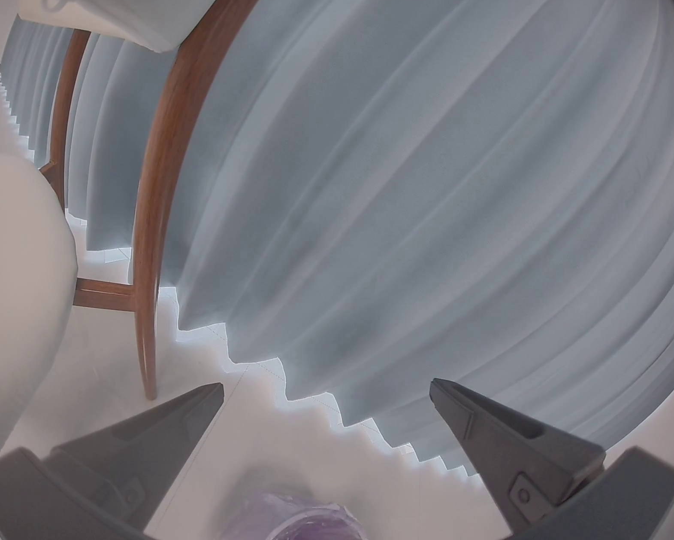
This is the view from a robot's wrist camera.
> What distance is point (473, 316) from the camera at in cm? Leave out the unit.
45.6
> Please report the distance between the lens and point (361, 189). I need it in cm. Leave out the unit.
31.1
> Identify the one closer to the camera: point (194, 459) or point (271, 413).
point (194, 459)
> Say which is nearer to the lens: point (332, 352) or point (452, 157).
point (452, 157)
